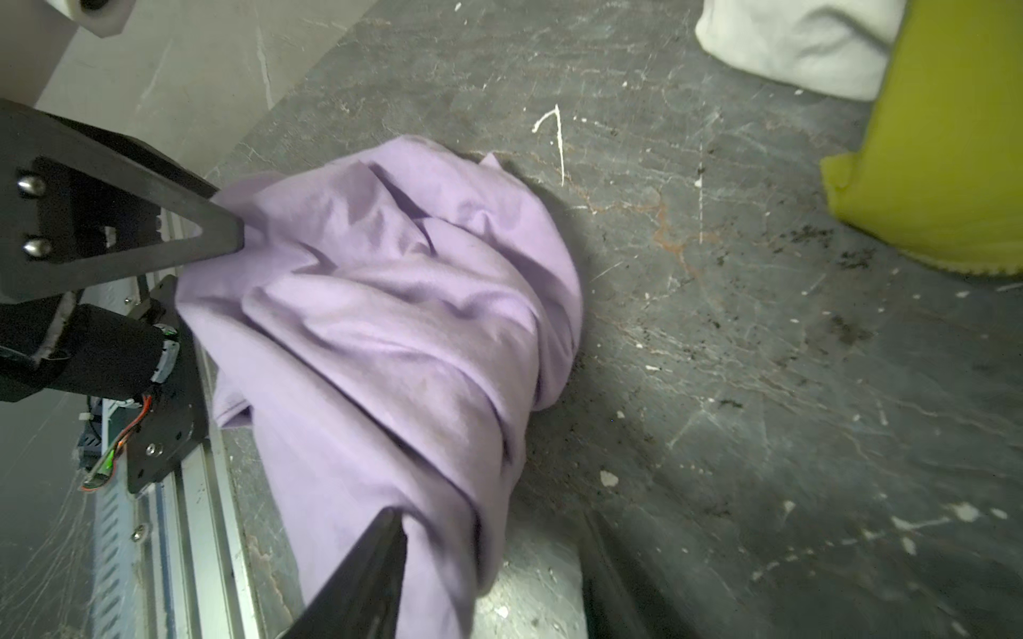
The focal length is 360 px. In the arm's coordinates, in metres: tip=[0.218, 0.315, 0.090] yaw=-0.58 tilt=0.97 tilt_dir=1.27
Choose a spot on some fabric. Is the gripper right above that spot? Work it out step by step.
Fabric: pixel (385, 325)
Going straight down, the gripper lands at: (507, 521)
Error right in the picture ≈ -0.041 m
Error up in the picture ≈ 0.061 m
Picture right, in the arm's axes = (cos(yaw), sin(yaw)) = (cos(-0.58), sin(-0.58)) = (0.836, -0.548)
Picture up, in the arm's axes = (-sin(yaw), cos(yaw)) = (0.548, 0.836)
Move = error right · picture right + error up · picture up = -0.041 · (0.836, -0.548) + 0.061 · (0.548, 0.836) = (-0.001, 0.073) m
Target = tip + move = (0.218, 0.315) + (-0.001, 0.073) = (0.217, 0.388) m
Distance to move = √((-0.001)² + 0.073²) = 0.073 m
Lined up (within 0.02 m)? 0.073 ≥ 0.02, so no
